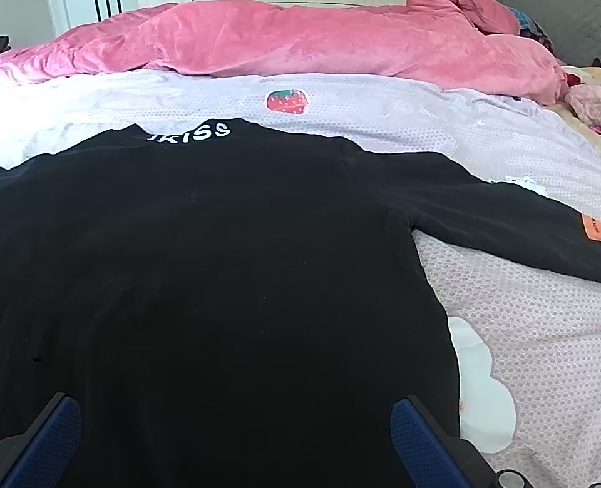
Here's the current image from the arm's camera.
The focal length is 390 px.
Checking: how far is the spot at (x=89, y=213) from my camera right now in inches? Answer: 11.2
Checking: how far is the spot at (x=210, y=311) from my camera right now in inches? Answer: 8.3
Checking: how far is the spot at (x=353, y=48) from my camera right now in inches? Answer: 22.5
